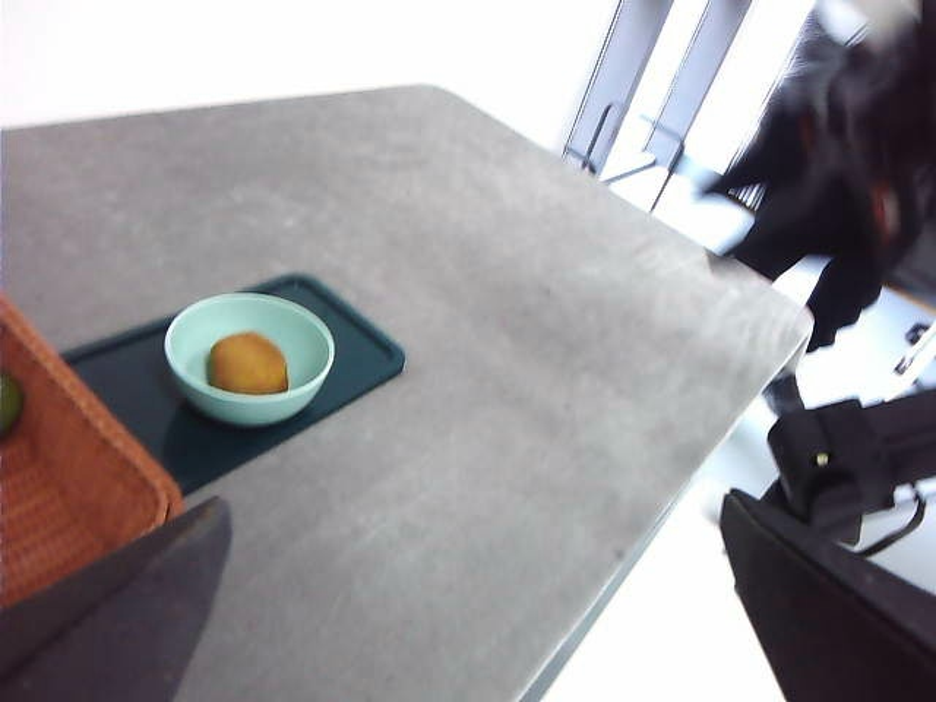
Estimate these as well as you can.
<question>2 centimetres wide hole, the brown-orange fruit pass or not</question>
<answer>nope</answer>
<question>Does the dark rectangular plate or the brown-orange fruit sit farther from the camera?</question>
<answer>dark rectangular plate</answer>
